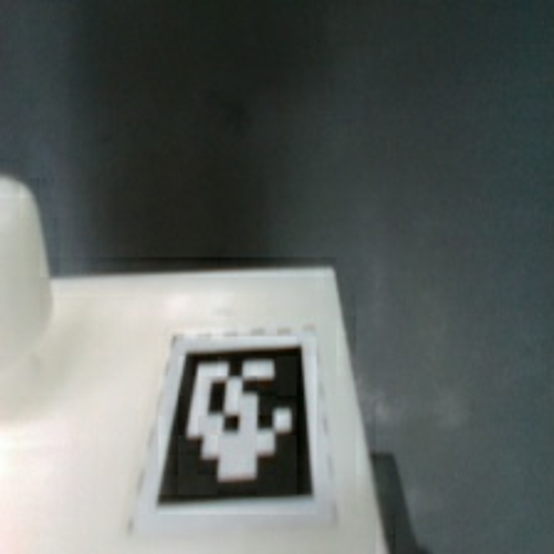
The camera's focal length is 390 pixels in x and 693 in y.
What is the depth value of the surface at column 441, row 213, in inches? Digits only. 5.4
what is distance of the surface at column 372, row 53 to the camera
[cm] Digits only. 12.5
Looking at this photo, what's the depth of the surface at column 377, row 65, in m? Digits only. 0.126
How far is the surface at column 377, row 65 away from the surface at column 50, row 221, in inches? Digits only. 4.6
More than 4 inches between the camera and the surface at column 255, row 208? Yes.
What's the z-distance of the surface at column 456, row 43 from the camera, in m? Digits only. 0.124
